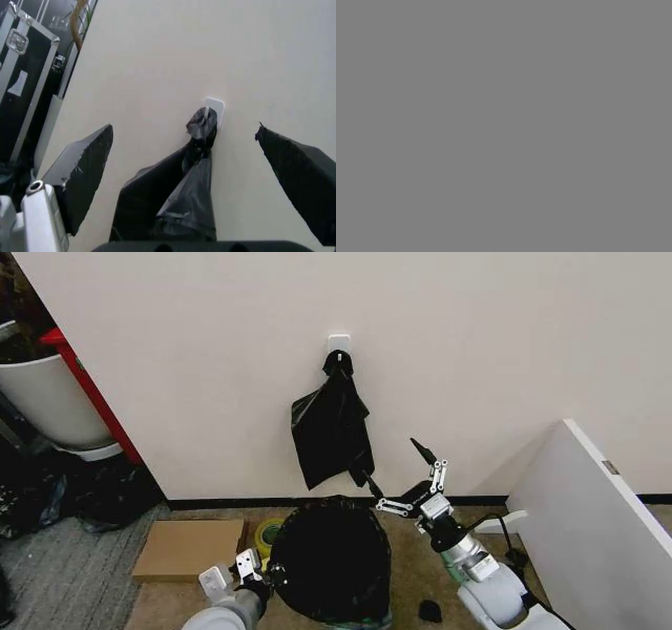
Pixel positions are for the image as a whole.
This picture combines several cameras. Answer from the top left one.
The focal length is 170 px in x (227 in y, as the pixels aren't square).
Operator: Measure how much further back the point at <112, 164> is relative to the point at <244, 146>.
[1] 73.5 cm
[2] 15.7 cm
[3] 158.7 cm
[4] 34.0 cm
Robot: [2]
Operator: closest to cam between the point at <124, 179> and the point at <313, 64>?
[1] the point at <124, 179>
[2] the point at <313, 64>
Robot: [2]
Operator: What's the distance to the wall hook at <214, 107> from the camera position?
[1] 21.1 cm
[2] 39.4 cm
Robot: [2]
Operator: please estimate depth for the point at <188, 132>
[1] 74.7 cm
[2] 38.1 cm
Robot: [2]
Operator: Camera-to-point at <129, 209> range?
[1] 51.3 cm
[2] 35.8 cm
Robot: [2]
